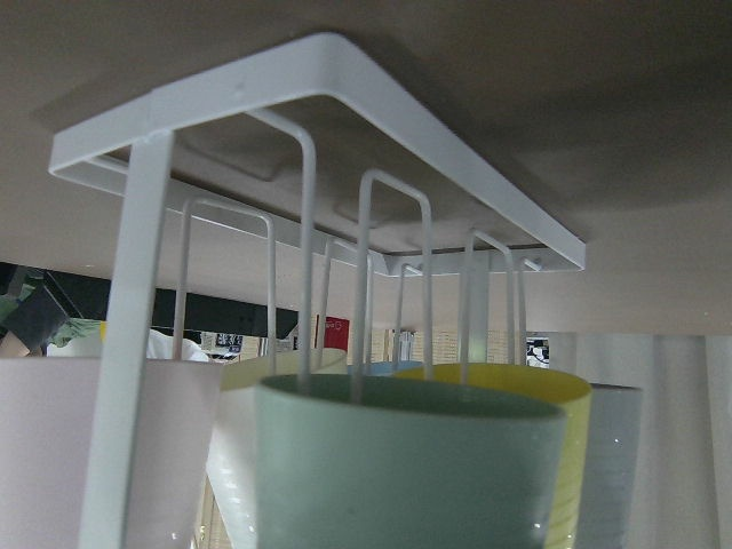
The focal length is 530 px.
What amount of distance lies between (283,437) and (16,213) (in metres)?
0.28

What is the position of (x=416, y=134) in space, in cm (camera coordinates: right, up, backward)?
(1.4, 3.9, -14.3)

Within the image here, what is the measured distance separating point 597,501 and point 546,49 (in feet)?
0.60

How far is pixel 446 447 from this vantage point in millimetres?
98

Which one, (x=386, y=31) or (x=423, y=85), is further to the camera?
(x=423, y=85)

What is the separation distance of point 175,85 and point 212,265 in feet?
1.08

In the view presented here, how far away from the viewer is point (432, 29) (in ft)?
0.38

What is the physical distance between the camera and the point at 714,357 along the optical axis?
1215 millimetres

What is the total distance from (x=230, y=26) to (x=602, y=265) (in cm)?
30.0

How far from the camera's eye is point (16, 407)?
0.15 m

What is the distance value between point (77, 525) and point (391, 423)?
110 millimetres

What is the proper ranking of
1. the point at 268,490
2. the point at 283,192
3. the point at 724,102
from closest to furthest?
the point at 268,490, the point at 724,102, the point at 283,192

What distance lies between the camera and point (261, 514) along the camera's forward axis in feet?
0.39

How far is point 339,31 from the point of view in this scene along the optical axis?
0.384 feet

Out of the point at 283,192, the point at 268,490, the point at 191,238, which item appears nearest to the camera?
the point at 268,490

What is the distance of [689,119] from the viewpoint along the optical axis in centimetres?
14.5

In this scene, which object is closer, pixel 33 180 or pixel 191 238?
pixel 33 180

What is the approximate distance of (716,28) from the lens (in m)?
0.11

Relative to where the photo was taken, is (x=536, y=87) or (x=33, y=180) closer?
(x=536, y=87)

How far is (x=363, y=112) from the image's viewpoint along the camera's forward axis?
0.405 ft

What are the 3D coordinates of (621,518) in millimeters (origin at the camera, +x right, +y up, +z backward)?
(109, -103, -226)

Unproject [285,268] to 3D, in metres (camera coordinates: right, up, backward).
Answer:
(-0.067, 0.008, -0.442)

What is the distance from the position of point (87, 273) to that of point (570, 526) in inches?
21.38
